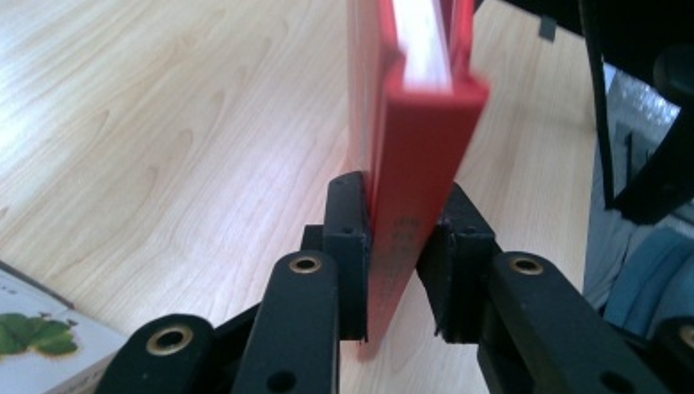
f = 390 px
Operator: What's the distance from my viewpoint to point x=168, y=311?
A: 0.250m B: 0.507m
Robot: A
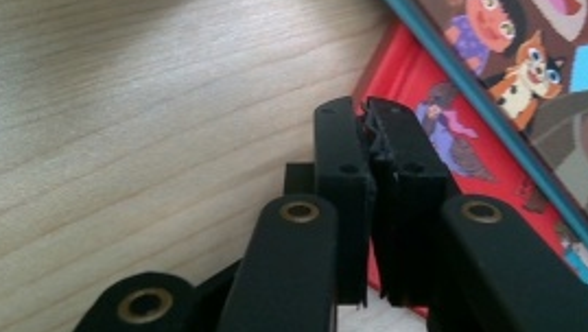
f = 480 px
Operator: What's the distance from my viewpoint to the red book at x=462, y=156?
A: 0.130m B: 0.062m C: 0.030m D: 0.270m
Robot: A
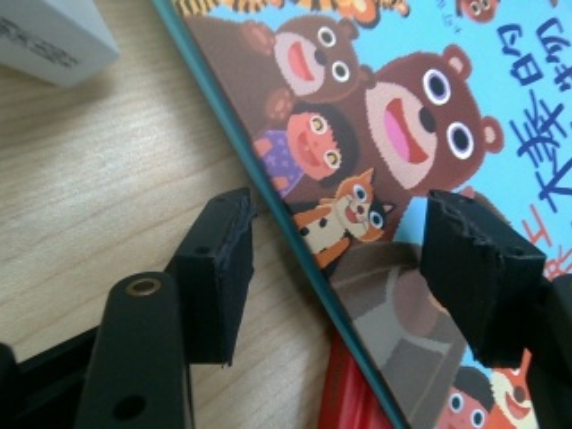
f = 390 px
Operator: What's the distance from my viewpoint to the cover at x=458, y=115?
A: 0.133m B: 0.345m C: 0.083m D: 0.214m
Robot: A
